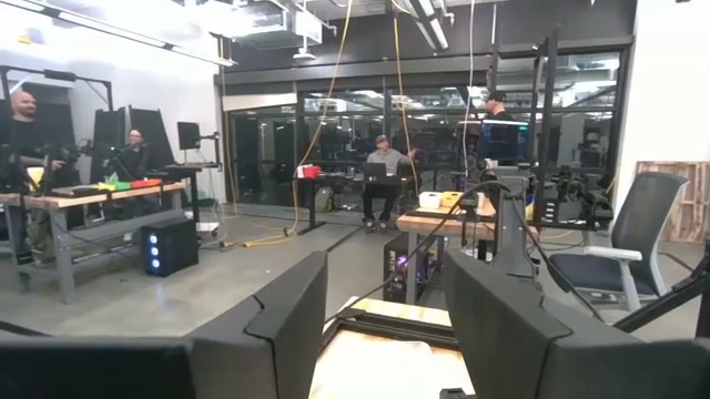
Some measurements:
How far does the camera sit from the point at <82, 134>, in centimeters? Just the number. 412.1
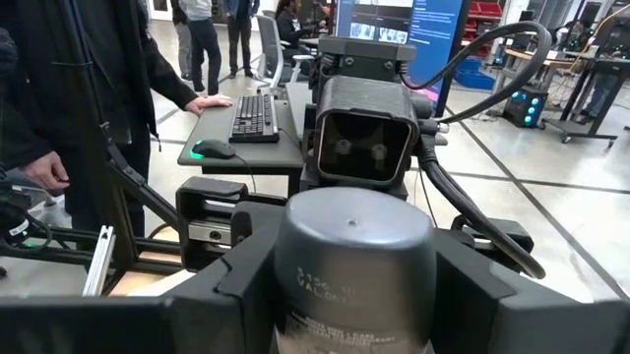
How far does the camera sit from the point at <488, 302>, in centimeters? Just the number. 6.0
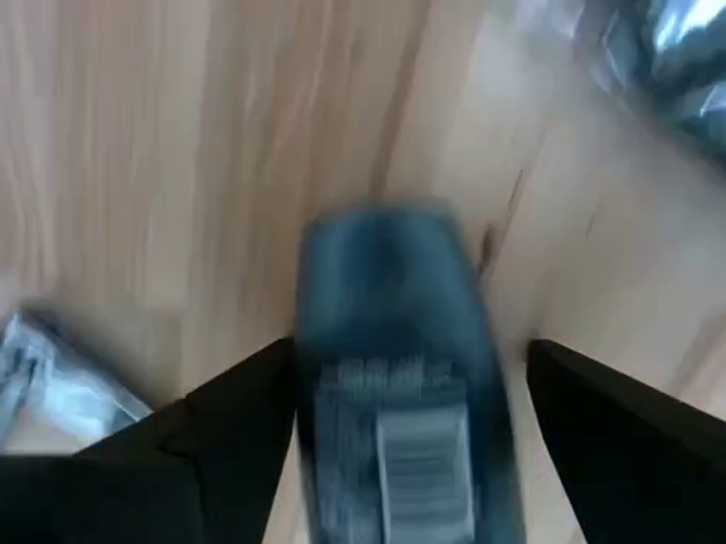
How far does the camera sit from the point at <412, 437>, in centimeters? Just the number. 8.1
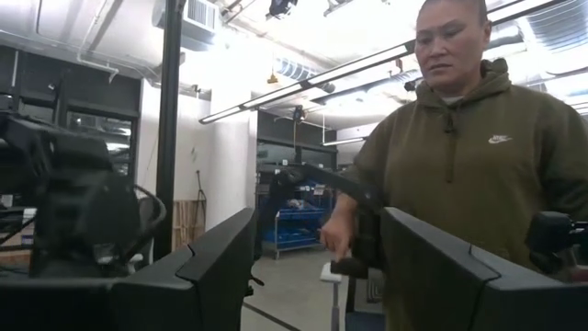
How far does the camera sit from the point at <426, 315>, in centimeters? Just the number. 7.8
